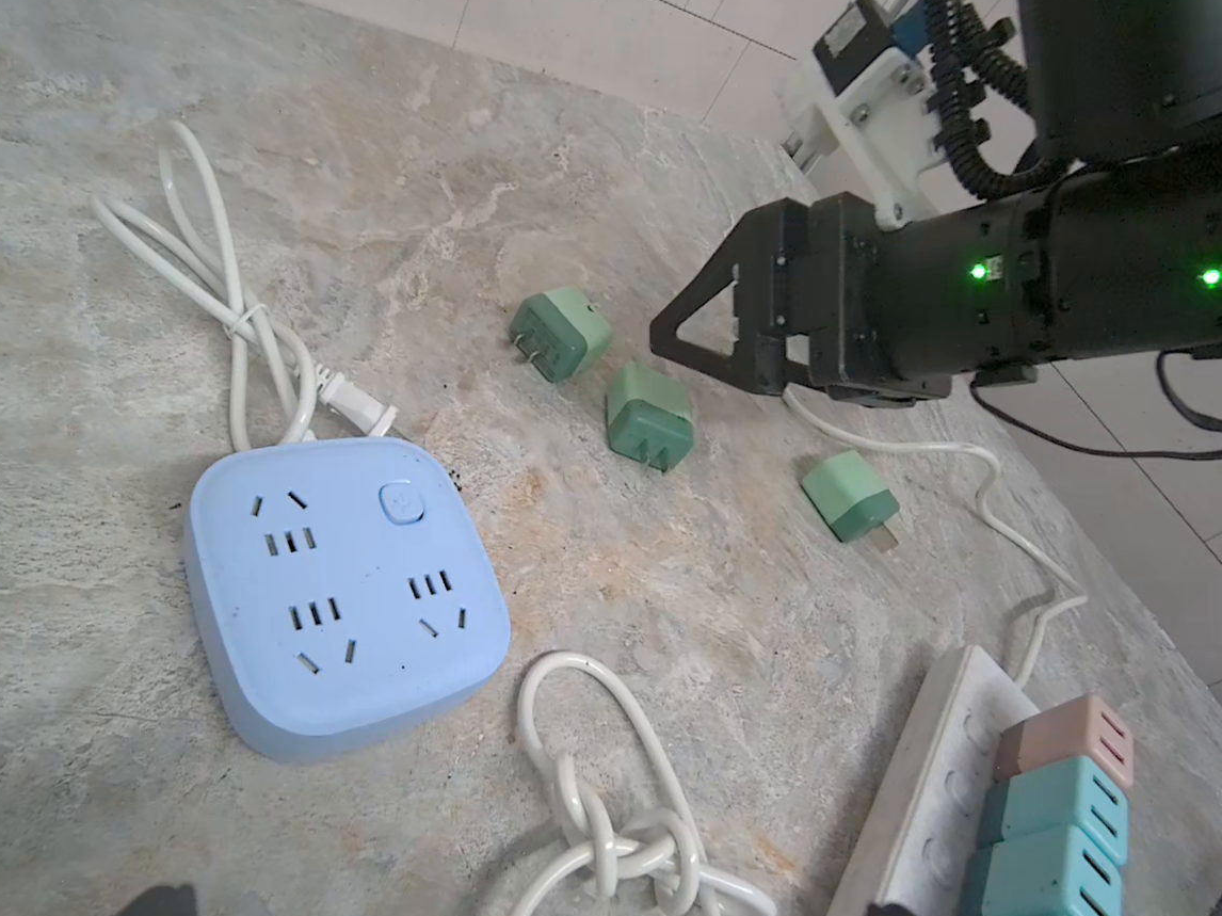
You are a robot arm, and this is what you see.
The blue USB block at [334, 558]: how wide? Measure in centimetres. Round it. 10cm
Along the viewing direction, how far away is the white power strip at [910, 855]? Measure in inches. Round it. 11in
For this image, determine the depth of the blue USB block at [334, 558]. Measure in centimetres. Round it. 24cm
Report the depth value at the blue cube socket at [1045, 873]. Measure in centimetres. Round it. 26cm
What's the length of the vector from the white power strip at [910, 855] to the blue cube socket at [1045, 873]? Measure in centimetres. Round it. 4cm
